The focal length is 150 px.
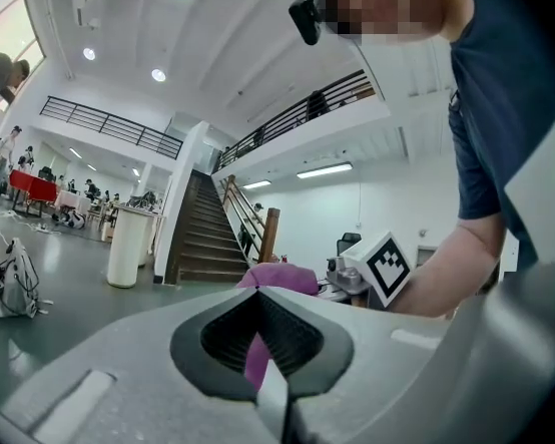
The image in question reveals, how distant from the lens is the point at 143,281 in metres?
1.235

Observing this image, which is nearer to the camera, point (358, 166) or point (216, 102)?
point (358, 166)

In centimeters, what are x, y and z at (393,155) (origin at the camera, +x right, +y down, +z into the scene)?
(216.5, -118.0, 232.3)

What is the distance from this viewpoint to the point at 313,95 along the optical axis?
8.113 feet

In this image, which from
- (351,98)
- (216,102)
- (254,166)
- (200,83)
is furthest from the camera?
(216,102)

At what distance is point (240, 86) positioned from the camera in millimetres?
4194

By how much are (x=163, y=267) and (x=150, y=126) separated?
564.5cm

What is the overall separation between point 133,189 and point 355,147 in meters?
8.380

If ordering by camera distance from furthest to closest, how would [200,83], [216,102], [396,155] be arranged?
[216,102] → [200,83] → [396,155]

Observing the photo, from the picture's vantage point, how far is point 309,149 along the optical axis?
242.2 cm

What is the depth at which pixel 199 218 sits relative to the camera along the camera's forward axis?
2.866 metres

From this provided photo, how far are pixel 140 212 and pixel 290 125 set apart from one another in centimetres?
323.1

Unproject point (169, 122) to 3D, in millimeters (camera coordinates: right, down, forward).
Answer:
(-4285, -4022, 4477)

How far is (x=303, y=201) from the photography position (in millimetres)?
3693

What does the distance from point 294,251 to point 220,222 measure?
1847mm

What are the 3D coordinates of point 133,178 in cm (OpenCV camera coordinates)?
(-639.9, -188.6, 487.3)

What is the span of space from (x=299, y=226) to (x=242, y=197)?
1.494 m

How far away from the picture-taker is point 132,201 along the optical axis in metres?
2.516

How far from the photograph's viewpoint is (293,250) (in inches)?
143.49

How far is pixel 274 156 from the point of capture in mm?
2838

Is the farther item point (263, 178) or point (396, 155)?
point (263, 178)

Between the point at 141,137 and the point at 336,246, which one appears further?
the point at 141,137

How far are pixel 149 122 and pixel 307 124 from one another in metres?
5.618
